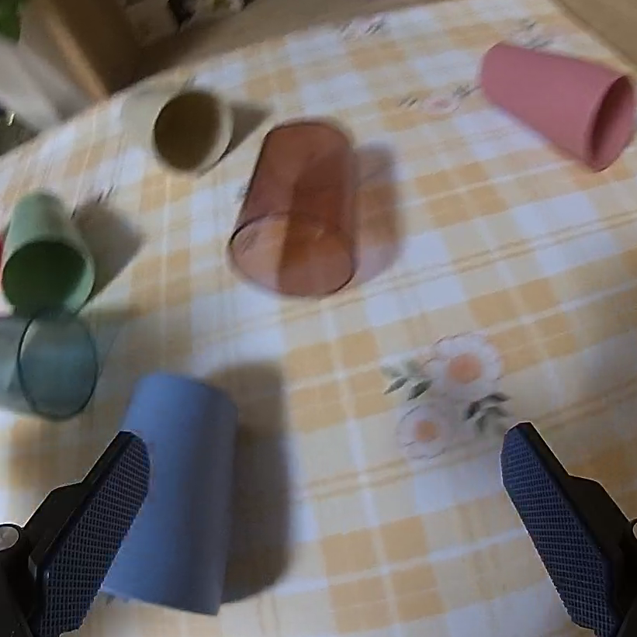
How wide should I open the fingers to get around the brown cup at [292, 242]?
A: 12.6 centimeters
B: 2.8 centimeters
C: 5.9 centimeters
C
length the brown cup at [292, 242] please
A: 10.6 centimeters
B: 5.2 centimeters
A
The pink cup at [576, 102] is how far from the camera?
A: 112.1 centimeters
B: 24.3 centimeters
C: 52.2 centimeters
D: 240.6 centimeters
B
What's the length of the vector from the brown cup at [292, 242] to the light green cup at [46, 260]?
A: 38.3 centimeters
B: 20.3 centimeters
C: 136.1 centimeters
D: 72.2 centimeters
B
